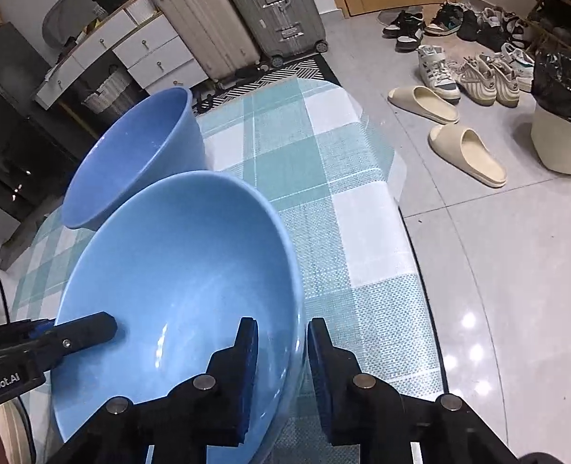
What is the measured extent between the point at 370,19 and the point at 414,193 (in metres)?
1.43

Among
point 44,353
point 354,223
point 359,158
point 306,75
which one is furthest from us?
point 306,75

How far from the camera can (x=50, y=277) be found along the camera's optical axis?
341mm

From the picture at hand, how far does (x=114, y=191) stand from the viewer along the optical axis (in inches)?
10.94

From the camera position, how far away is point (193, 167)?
227 millimetres

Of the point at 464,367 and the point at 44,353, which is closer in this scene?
the point at 44,353

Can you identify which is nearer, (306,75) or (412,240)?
(412,240)

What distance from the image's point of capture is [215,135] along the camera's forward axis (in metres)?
0.32

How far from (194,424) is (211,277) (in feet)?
0.40

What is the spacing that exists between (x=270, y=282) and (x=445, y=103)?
0.95m

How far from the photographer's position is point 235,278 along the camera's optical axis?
169 mm

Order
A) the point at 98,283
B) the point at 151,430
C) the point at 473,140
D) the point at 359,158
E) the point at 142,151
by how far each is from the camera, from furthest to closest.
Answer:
the point at 473,140 → the point at 142,151 → the point at 359,158 → the point at 98,283 → the point at 151,430

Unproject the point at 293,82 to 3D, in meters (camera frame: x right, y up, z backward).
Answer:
(0.010, 0.185, -0.322)

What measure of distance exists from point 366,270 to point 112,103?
176.4cm

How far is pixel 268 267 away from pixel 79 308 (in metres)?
0.12

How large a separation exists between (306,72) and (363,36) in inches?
17.85

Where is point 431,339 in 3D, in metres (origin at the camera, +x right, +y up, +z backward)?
(0.082, -0.058, -0.138)

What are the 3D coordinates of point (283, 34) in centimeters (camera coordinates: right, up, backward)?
(-0.4, 97.9, -117.7)

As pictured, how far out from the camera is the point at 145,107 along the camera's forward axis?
0.27 m

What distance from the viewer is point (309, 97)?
0.29 m

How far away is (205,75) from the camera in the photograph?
4.458 feet

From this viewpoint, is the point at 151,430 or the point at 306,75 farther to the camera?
the point at 306,75

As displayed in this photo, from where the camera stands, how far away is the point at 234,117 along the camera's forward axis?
1.067 feet
